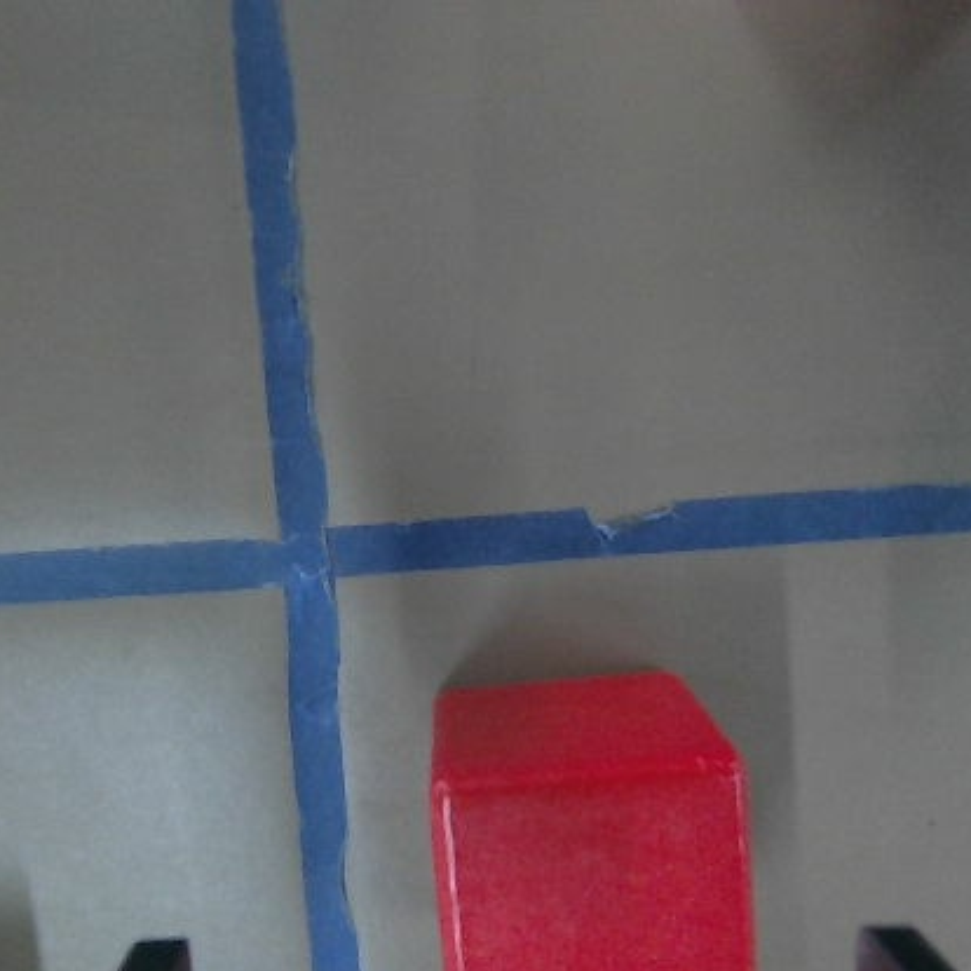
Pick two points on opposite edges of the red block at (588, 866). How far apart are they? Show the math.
Actual size ≈ 4.8 cm
Edges: (436, 878), (747, 854)
Size in pixels = √((747 − 436)² + (878 − 854)²) = 312 px
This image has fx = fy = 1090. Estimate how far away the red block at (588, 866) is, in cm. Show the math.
Distance from the camera = focal length × actual size / size in pixels = 1090 × 4.8 / 312 = 16.8 cm
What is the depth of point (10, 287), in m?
0.201
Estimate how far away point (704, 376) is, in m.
0.203
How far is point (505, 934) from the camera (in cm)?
17.1
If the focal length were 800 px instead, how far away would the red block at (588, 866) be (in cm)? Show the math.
Distance from the camera = focal length × actual size / size in pixels = 800 × 4.8 / 312 = 12.3 cm
